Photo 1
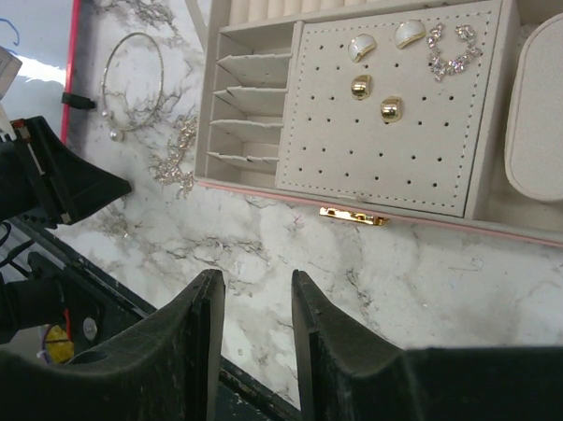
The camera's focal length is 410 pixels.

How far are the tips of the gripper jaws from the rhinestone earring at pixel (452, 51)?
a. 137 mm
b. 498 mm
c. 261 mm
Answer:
a
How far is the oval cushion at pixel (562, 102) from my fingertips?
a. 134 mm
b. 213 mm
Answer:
a
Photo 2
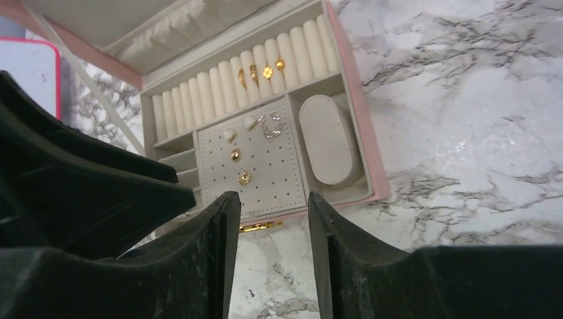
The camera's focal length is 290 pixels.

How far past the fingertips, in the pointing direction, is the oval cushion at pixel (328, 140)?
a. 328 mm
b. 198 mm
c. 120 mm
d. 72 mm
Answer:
d
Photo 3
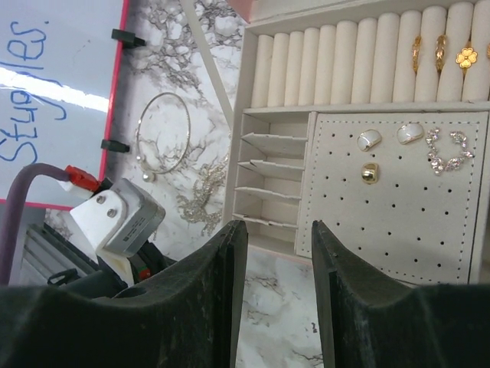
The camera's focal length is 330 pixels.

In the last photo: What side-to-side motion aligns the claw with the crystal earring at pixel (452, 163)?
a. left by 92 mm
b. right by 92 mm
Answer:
b
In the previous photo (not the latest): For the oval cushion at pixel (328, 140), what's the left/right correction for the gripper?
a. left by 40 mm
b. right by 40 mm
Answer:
b
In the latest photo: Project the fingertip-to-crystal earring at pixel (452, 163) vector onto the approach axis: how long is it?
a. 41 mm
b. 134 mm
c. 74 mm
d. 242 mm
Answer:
a
